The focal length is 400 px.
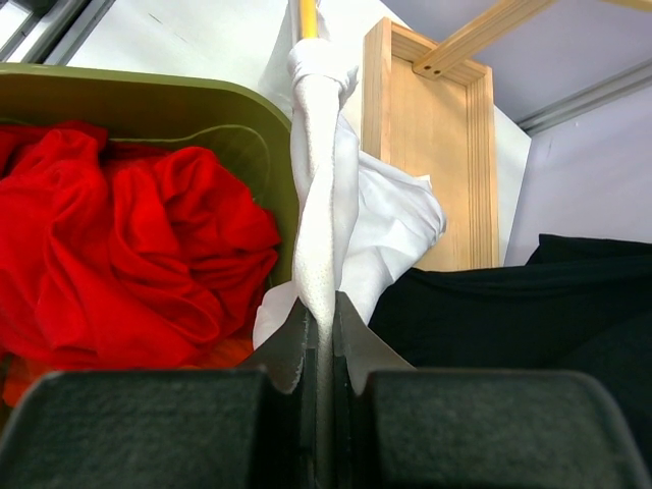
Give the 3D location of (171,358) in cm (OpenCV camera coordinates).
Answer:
(-11.1, 7.7, 27.9)

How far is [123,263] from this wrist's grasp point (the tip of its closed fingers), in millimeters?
184

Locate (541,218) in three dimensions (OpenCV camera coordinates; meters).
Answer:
(0.381, -0.055, 0.715)

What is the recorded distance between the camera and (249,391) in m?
0.033

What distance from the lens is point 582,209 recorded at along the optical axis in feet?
2.138

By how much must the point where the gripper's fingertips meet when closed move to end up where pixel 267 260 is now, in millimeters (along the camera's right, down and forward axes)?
(-59, -8, 239)

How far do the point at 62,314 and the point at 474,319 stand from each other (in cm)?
41.2

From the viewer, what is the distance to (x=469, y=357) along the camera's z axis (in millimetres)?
449

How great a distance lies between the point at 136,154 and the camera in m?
0.376

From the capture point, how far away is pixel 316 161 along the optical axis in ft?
0.413

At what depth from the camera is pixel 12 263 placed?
9.79 inches

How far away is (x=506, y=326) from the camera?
1.496 feet

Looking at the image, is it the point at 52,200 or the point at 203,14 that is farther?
the point at 203,14

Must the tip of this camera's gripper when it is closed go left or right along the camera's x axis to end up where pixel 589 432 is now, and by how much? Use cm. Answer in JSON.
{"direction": "right", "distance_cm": 2.2}

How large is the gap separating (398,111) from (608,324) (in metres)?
0.419

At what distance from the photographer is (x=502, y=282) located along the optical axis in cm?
48.4

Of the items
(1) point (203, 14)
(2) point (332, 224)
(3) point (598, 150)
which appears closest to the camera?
(2) point (332, 224)

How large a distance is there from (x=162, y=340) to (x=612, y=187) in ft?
2.231

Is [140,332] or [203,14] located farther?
[203,14]

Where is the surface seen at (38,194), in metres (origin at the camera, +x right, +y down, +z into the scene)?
(-0.189, -0.035, 0.255)

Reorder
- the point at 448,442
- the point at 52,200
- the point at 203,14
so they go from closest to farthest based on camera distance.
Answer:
the point at 448,442
the point at 52,200
the point at 203,14

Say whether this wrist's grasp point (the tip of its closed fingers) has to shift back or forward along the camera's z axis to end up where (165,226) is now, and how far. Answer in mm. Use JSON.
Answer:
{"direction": "forward", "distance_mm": 132}

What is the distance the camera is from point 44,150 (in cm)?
27.0

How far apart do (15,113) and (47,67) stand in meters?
0.052

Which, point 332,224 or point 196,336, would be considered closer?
point 332,224

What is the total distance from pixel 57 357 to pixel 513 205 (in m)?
0.751

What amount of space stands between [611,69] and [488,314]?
523 mm
